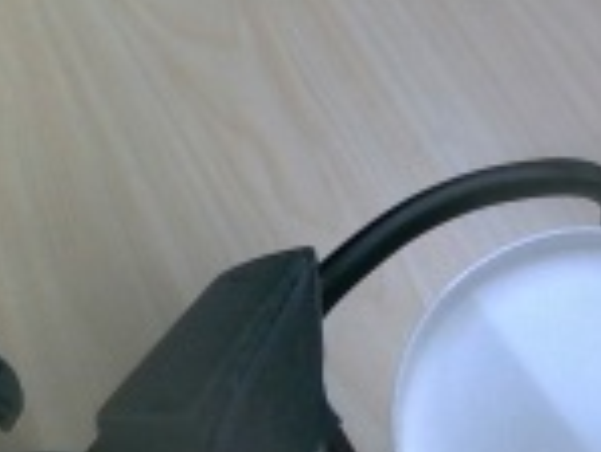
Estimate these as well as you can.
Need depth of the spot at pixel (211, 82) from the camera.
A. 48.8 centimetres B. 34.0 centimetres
B
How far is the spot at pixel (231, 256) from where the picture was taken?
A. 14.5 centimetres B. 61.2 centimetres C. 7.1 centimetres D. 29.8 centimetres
D
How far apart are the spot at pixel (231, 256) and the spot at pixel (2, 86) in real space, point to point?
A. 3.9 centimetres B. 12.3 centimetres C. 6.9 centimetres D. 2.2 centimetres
B
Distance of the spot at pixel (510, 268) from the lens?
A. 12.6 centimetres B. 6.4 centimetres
A
